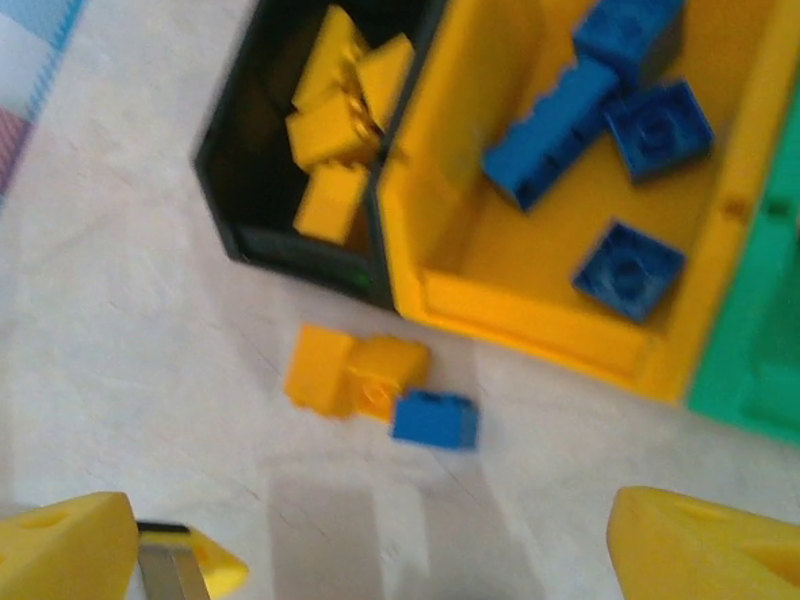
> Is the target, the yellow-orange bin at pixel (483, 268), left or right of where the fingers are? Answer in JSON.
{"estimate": "right"}
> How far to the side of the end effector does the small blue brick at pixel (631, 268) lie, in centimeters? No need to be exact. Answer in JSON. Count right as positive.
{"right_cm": 11}
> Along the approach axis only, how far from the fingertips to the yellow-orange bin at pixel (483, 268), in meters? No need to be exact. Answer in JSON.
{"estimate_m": 0.18}
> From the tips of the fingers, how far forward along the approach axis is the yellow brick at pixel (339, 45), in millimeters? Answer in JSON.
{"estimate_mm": 273}
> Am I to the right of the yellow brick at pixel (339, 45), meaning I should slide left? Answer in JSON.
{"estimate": true}
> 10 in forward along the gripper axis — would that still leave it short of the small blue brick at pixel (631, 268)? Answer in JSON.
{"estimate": false}
